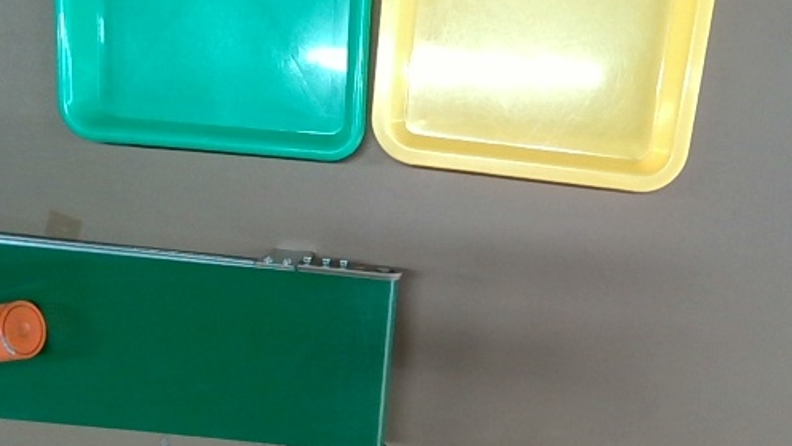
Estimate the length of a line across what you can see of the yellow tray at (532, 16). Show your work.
Actual span ≈ 26.6 cm
Edges: (381, 4), (707, 32)
Span in pixels = √((707 - 381)² + (32 - 4)²) = 327 px
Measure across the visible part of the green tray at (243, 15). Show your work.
Actual span ≈ 25.2 cm
Edges: (58, 15), (369, 15)
Span in pixels = 369 - 58 = 311 px
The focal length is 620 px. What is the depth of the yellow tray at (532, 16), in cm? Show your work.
Distance from the camera = focal length · actual span / span in pixels = 620 · 26.6 / 327 = 50.4 cm
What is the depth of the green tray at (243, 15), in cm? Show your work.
Distance from the camera = focal length · actual span / span in pixels = 620 · 25.2 / 311 = 50.2 cm
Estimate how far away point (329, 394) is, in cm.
50.6
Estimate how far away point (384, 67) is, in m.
0.506
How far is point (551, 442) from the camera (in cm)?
59.0
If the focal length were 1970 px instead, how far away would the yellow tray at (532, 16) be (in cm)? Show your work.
Distance from the camera = focal length · actual span / span in pixels = 1970 · 26.6 / 327 = 160.3 cm
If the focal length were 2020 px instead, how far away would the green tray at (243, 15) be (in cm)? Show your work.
Distance from the camera = focal length · actual span / span in pixels = 2020 · 25.2 / 311 = 163.7 cm
